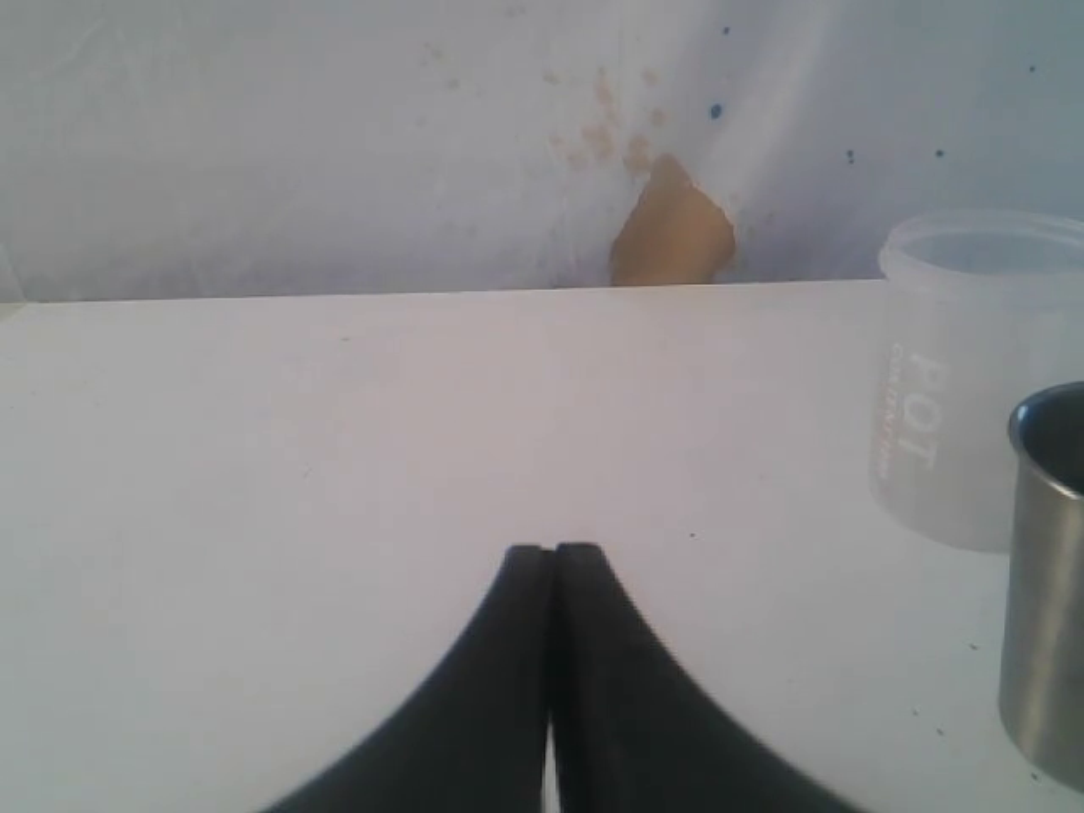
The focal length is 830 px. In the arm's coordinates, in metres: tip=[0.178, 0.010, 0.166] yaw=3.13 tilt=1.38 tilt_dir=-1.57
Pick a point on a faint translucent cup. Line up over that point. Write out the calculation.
Faint translucent cup: pixel (974, 380)
Spot straight below the gripper: below the image
Error right in the image ≈ 0.181 m
Error up in the image ≈ 0.226 m
Image right, in the arm's axes = (cos(yaw), sin(yaw)) = (cos(3.13), sin(3.13)) = (-1.000, 0.012)
Image up, in the arm's axes = (-sin(yaw), cos(yaw)) = (-0.012, -1.000)
Move = error right × image right + error up × image up = 0.181 × (-1.000, 0.012) + 0.226 × (-0.012, -1.000) = (-0.184, -0.224) m
New position = tip + move = (0.178, 0.010) + (-0.184, -0.224) = (-0.006, -0.214) m
Length of the move = √((-0.184)² + (-0.224)²) = 0.290 m
Lined up to begin with (within 0.02 m)? 0.290 ≥ 0.02, so no
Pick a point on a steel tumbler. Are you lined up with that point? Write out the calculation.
Steel tumbler: pixel (1050, 585)
Spot straight below the gripper: below the image
Error right in the image ≈ 0.154 m
Error up in the image ≈ 0.108 m
Image right, in the arm's axes = (cos(yaw), sin(yaw)) = (cos(3.13), sin(3.13)) = (-1.000, 0.012)
Image up, in the arm's axes = (-sin(yaw), cos(yaw)) = (-0.012, -1.000)
Move = error right × image right + error up × image up = 0.154 × (-1.000, 0.012) + 0.108 × (-0.012, -1.000) = (-0.155, -0.106) m
New position = tip + move = (0.178, 0.010) + (-0.155, -0.106) = (0.023, -0.096) m
Length of the move = √((-0.155)² + (-0.106)²) = 0.188 m
Lined up (within 0.02 m)? 0.188 ≥ 0.02, so no
